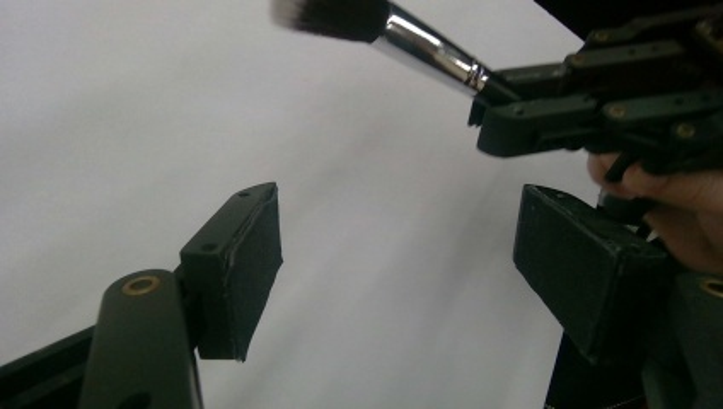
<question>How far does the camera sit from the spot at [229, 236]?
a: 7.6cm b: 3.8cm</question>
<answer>a: 7.6cm</answer>
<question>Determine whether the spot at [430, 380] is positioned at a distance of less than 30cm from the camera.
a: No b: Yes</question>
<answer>b: Yes</answer>
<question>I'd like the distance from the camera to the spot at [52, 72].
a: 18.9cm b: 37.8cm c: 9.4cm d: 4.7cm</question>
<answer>a: 18.9cm</answer>
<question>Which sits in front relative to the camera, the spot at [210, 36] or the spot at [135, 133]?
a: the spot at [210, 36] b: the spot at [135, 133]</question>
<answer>b: the spot at [135, 133]</answer>
